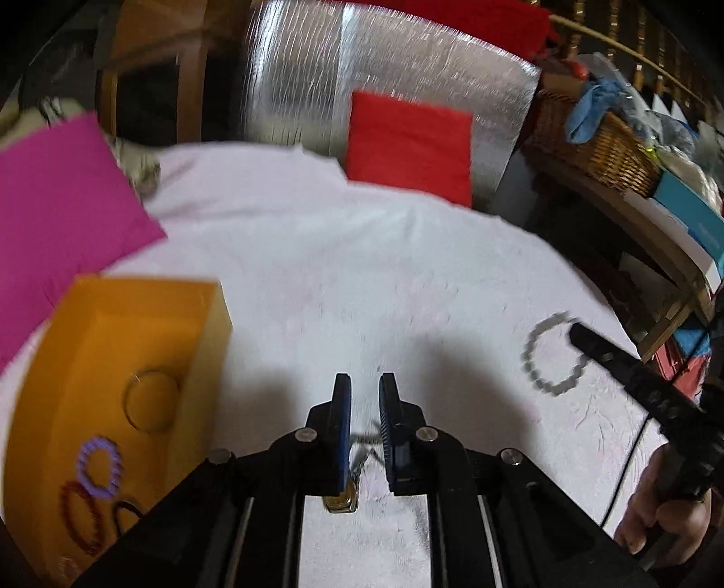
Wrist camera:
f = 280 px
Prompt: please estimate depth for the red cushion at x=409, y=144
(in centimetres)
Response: Close to 70.5 cm.

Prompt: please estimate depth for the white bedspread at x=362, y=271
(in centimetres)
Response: Close to 36.8 cm.

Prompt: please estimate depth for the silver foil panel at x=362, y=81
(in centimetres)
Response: Close to 67.9 cm.

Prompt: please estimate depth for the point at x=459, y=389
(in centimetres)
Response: Close to 25.8 cm.

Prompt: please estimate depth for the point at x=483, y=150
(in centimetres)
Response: Close to 82.9 cm.

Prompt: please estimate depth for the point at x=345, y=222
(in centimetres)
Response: Close to 47.4 cm.

